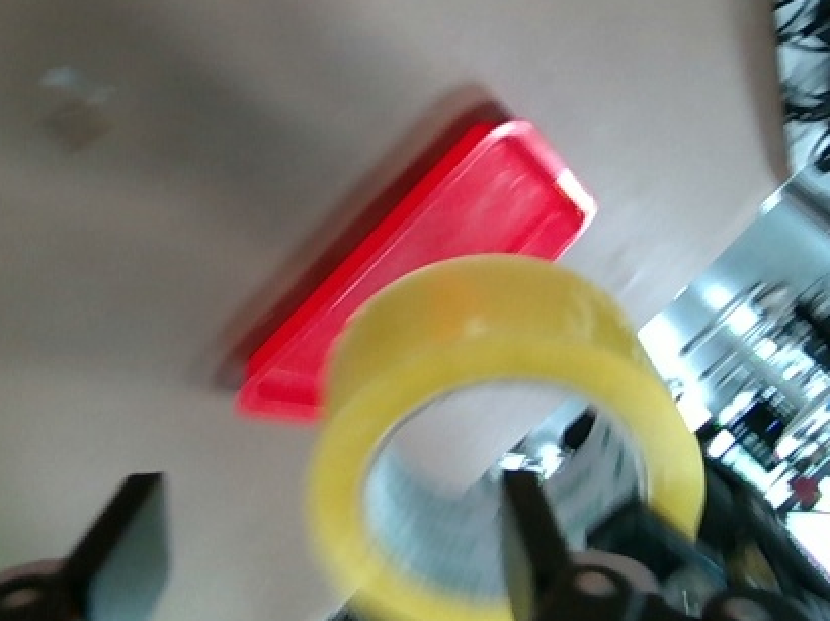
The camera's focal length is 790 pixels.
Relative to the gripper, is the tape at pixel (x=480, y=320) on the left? no
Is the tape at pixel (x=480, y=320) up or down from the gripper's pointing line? up
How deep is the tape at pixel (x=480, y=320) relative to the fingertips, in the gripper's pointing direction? approx. 6.5 centimeters
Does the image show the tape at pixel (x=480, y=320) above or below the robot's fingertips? above
